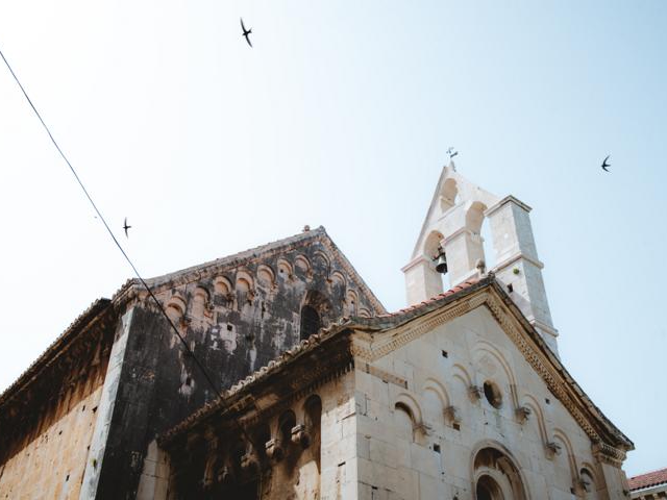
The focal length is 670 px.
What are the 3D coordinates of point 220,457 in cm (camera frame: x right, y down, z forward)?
(-186, 343, 1110)

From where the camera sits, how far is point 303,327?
16234 mm

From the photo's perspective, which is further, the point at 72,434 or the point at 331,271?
the point at 331,271

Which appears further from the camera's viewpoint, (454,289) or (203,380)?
(203,380)

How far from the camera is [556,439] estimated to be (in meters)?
11.8

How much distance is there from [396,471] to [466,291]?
12.1ft

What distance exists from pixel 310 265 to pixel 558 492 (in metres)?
8.14

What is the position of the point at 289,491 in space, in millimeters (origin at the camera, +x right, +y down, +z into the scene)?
(-619, 3375, 9410)

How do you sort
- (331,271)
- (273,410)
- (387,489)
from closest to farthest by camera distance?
(387,489)
(273,410)
(331,271)

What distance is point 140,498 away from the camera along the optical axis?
457 inches

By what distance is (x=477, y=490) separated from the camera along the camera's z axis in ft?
33.6

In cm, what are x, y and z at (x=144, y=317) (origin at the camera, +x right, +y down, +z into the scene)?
(-373, 133, 1332)

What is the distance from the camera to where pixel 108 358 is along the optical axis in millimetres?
13606

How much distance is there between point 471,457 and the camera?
9886mm

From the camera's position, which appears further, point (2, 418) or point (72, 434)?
point (2, 418)

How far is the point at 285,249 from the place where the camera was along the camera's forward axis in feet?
53.8

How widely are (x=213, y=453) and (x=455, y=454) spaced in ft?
13.5

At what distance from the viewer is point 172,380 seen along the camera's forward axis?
43.2 ft

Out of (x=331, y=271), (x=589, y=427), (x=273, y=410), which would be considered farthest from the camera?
(x=331, y=271)

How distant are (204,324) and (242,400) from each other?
151 inches

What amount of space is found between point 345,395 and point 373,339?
916mm

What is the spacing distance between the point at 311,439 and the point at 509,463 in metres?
3.36

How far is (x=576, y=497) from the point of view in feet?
37.4
